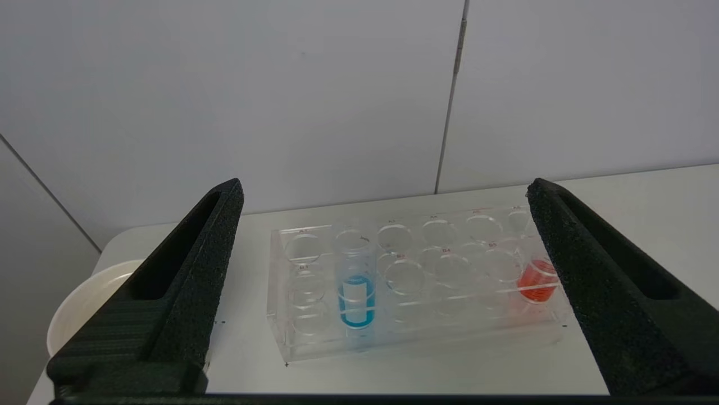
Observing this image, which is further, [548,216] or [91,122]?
[91,122]

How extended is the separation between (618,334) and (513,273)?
234 mm

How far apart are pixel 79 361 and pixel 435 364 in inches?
11.21

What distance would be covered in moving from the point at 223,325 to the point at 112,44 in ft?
0.82

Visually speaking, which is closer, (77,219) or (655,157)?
(77,219)

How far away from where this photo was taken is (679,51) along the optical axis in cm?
34.2

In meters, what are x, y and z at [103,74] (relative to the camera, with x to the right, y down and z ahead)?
(-0.205, -0.101, 0.291)

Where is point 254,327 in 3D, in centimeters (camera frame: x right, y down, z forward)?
(-9.3, 11.6, 33.0)

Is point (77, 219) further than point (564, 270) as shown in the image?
Yes

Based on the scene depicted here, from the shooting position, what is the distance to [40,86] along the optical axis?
11.49 inches

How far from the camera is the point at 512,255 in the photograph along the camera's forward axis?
307 millimetres

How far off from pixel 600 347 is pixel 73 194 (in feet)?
1.50

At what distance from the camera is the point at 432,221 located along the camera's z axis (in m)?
0.30

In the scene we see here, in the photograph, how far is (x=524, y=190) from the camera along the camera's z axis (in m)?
0.44

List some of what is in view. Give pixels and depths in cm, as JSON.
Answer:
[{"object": "blue tube", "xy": [356, 298], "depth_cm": 26.8}, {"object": "red tube", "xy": [536, 281], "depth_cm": 28.8}, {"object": "rack", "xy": [415, 332], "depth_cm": 31.8}]

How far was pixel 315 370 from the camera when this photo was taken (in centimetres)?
29.9

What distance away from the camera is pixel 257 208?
41.5 cm

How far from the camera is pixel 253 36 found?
0.28m
